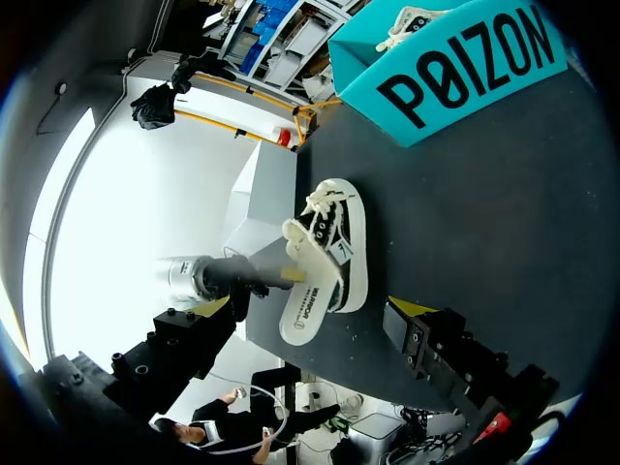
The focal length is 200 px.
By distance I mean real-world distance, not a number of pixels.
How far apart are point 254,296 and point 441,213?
712mm

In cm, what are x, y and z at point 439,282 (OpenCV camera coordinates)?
(16.3, 6.7, 21.8)

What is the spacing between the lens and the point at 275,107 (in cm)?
211.2

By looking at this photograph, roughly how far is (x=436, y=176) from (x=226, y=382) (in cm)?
204.8

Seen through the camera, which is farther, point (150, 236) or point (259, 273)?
point (150, 236)

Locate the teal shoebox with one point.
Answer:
(456, 77)

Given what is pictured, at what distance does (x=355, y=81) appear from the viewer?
0.649 feet

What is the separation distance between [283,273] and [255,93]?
6.760 ft

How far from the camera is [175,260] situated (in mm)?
371

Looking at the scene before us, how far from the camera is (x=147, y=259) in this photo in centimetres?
130.3

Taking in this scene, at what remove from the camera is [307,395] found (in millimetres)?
1358

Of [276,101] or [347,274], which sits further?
[276,101]

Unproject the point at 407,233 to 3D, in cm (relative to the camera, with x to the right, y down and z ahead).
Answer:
(14.2, 0.6, 27.8)

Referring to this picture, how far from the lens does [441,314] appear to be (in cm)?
6.9

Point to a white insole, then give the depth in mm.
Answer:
(309, 295), 300 mm

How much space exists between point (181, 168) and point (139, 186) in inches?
18.07

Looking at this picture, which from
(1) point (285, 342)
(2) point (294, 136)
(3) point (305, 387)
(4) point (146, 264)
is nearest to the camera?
(1) point (285, 342)

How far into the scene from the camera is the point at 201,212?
1.68 meters

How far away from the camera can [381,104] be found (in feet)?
0.74
